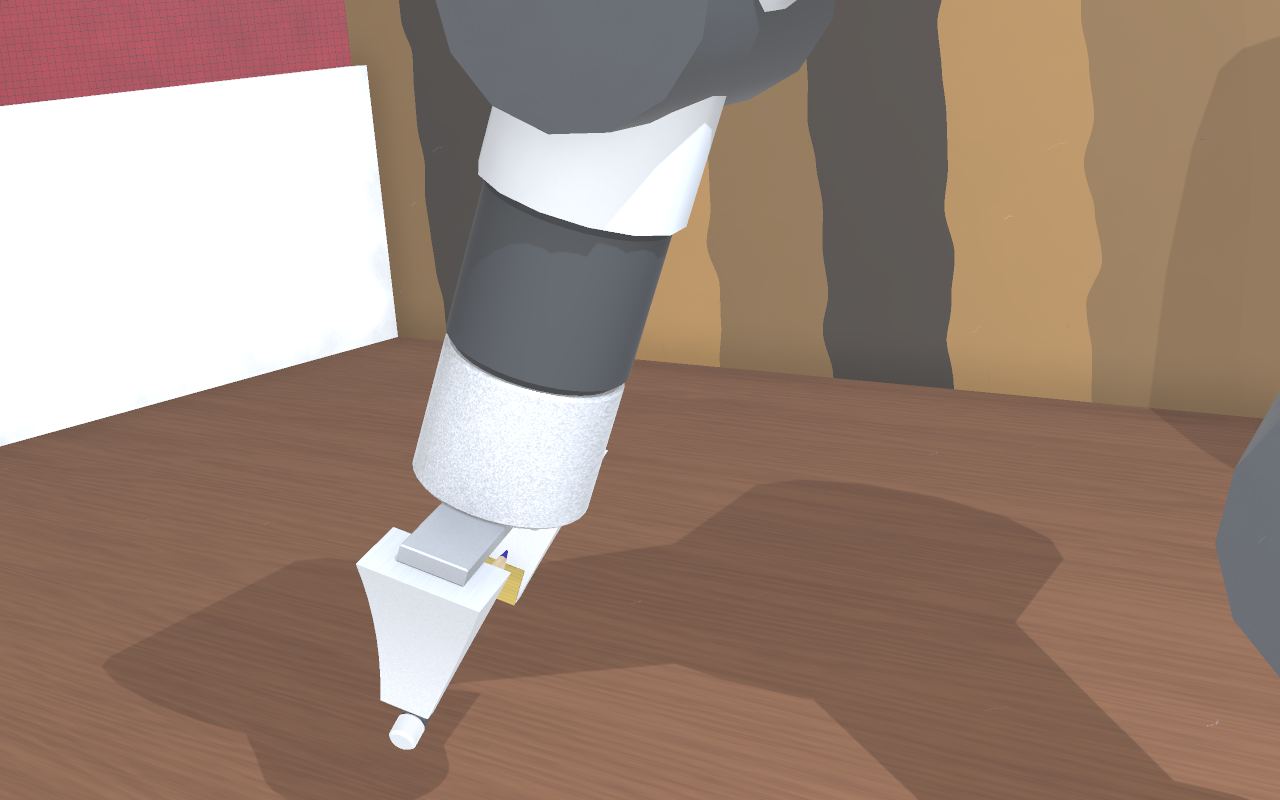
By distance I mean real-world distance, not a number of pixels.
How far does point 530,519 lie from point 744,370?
84.9cm

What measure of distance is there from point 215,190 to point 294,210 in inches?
3.39

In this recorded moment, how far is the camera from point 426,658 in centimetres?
53.0

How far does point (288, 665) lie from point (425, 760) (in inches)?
5.66

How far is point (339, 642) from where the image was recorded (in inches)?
33.73

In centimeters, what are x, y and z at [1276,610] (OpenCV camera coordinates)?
(15.1, 5.0, 40.9)

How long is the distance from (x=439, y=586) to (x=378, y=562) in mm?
20

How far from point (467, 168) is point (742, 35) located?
107.5cm

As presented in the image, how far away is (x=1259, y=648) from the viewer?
1.356 feet

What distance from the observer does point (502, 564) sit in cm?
61.1

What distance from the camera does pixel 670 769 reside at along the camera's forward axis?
68.8cm

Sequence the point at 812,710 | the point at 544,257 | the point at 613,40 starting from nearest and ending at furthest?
the point at 613,40 < the point at 544,257 < the point at 812,710

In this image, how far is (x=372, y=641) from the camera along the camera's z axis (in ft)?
2.80

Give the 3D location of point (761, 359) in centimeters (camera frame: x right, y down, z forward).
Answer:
(9.6, -3.2, 136.7)

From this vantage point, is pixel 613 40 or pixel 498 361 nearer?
pixel 613 40

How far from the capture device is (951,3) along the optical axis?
1190 mm

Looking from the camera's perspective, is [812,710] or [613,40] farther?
[812,710]

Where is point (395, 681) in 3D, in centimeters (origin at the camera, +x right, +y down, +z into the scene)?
(-7.7, 8.8, 54.0)

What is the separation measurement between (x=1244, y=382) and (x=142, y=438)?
0.80 m

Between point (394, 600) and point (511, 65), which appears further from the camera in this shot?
point (394, 600)

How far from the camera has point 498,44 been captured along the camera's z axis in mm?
476

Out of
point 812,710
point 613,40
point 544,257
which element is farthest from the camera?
point 812,710

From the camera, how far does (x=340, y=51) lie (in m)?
2.32
